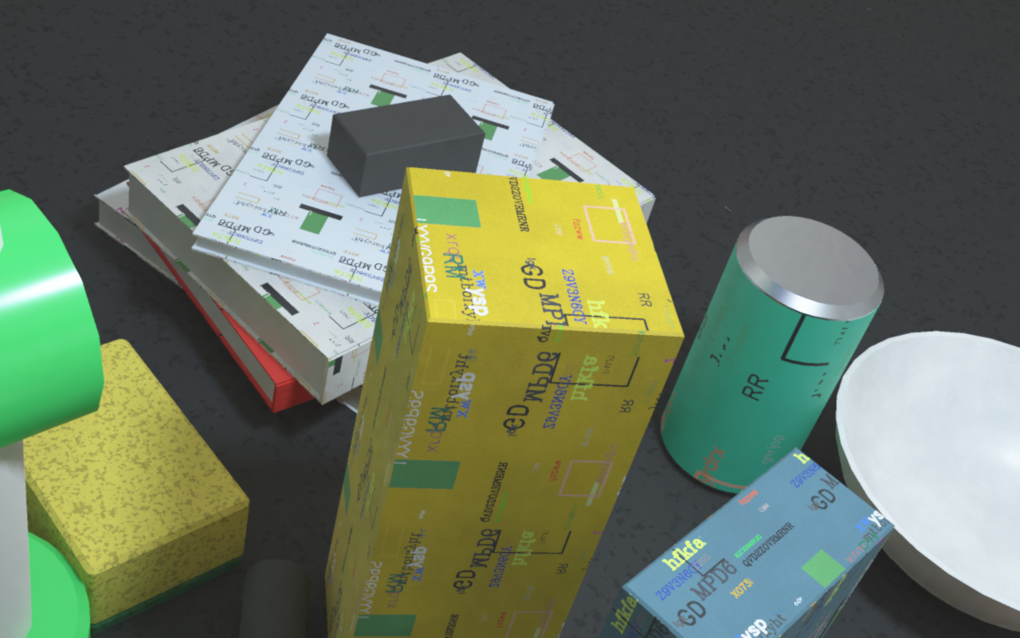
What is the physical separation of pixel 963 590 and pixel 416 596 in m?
0.24

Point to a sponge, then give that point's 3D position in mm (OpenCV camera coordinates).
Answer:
[133,496], at (-142, 67, 492)

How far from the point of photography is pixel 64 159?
69.0cm

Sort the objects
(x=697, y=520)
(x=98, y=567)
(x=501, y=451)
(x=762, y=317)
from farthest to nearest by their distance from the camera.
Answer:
(x=697, y=520), (x=762, y=317), (x=98, y=567), (x=501, y=451)

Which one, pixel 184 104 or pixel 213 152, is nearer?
pixel 213 152

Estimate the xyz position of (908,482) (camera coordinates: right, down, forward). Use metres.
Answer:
(0.196, 0.081, 0.641)

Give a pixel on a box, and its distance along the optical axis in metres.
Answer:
(402, 142), 0.597 metres

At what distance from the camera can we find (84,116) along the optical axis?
0.72 m

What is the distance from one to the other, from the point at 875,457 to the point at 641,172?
0.803ft

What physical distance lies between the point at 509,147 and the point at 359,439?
24.3cm

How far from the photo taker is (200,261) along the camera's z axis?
584 millimetres

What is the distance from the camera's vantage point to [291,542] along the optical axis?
1.777 feet

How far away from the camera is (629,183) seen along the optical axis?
2.210ft

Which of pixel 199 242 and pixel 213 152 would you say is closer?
pixel 199 242

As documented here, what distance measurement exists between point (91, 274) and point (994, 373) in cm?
45.2

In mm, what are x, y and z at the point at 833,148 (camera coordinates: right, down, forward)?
(215, -113, 867)

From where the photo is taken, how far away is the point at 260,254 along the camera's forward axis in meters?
0.56

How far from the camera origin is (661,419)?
64.3cm

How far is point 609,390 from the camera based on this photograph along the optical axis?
377mm
